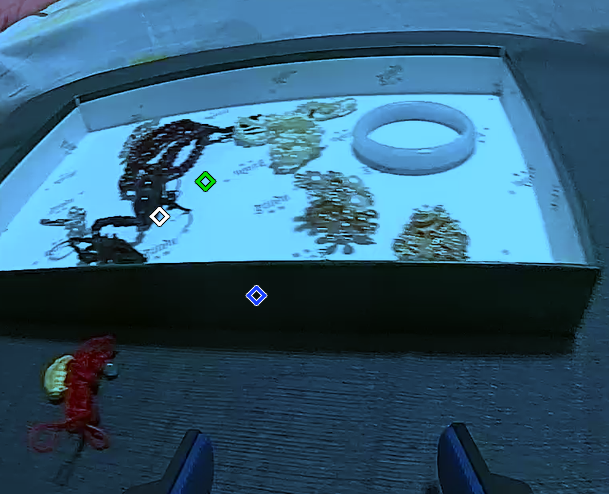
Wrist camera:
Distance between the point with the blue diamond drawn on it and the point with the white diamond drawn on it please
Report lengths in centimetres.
11.1

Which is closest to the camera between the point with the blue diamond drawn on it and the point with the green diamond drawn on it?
point with the blue diamond drawn on it

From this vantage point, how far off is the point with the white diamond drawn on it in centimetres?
25.3

